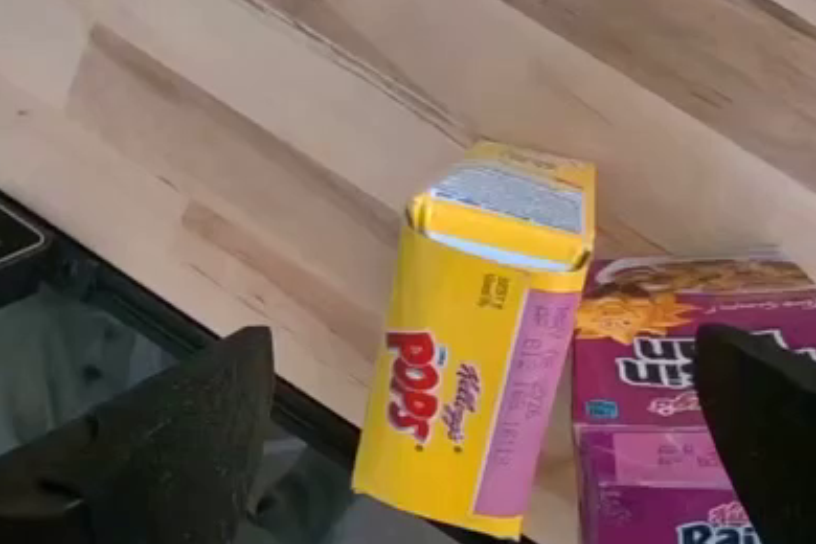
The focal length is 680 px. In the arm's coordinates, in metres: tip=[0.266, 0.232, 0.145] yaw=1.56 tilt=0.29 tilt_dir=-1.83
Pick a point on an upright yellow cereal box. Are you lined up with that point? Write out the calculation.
Upright yellow cereal box: pixel (476, 360)
Spot straight below the gripper: (519, 292)
Offset right in the picture: about -0.008 m
Offset up in the picture: about -0.015 m
Picture right, in the arm's axes = (cos(yaw), sin(yaw)) = (cos(1.56), sin(1.56)) = (0.011, 1.000)
Picture up, in the arm's axes = (-sin(yaw), cos(yaw)) = (-1.000, 0.011)
Move = offset right * picture right + offset up * picture up = -0.008 * (0.011, 1.000) + (-0.015) * (-1.000, 0.011) = (0.015, -0.008) m
Goal = tip + move = (0.266, 0.232) + (0.015, -0.008) = (0.281, 0.224) m
Distance to move = sqrt(0.015^2 + (-0.008)^2) = 0.017 m
Lined up (within 0.02 m)? 0.017 < 0.02, so yes
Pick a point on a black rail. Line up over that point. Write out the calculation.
Black rail: pixel (59, 256)
Spot straight below the gripper: (519, 292)
Offset right in the picture: about -0.226 m
Offset up in the picture: about -0.048 m (measured parallel to the ground, though from here the point appears above the landing spot)
Picture right, in the arm's axes = (cos(yaw), sin(yaw)) = (cos(1.56), sin(1.56)) = (0.011, 1.000)
Picture up, in the arm's axes = (-sin(yaw), cos(yaw)) = (-1.000, 0.011)
Move = offset right * picture right + offset up * picture up = -0.226 * (0.011, 1.000) + (-0.048) * (-1.000, 0.011) = (0.046, -0.227) m
Goal = tip + move = (0.266, 0.232) + (0.046, -0.227) = (0.312, 0.005) m
Distance to move = sqrt(0.046^2 + (-0.227)^2) = 0.232 m
Already lined up (within 0.02 m)? 0.232 >= 0.02, so no
